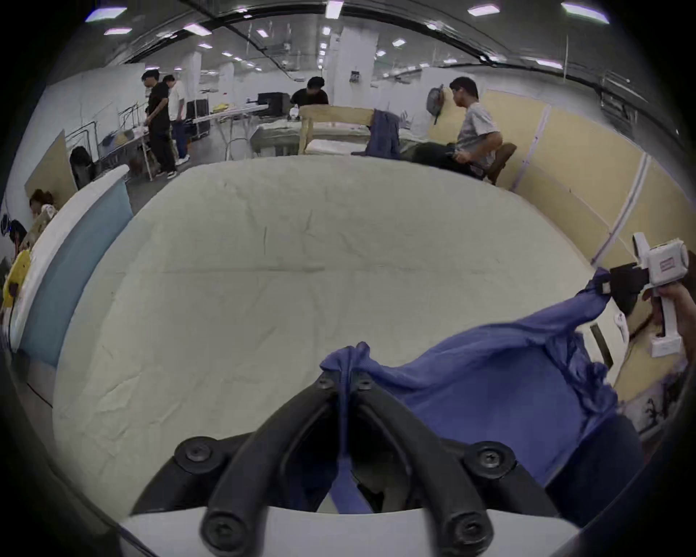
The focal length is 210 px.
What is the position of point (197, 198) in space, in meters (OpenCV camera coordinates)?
(-0.444, -0.238, 0.470)

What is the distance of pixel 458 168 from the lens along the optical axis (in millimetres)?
1205

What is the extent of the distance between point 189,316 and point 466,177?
131.3 cm

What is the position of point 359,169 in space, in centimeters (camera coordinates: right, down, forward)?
(4.3, -41.5, 70.4)

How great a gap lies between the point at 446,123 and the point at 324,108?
2.403 m

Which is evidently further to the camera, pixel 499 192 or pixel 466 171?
pixel 466 171

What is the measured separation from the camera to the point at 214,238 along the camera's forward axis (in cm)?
36.0

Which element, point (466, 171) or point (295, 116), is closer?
point (466, 171)

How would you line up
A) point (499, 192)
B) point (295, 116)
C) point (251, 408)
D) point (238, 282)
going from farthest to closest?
point (295, 116)
point (499, 192)
point (238, 282)
point (251, 408)

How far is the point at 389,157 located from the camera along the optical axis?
0.960m

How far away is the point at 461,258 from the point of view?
1.342 ft

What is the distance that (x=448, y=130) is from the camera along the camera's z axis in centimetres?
210.3

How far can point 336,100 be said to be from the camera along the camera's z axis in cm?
450.0

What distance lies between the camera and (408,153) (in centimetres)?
169.9

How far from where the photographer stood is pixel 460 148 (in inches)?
44.81

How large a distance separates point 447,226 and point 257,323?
49.4cm

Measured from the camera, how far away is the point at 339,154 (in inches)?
40.54

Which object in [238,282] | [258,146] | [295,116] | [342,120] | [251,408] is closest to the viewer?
[251,408]

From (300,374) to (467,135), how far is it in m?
1.696

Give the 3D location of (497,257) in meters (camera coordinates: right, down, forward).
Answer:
(0.383, -0.057, 0.437)

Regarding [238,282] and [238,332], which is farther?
[238,282]

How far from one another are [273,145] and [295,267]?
5.955 feet

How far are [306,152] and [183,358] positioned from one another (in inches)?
47.48
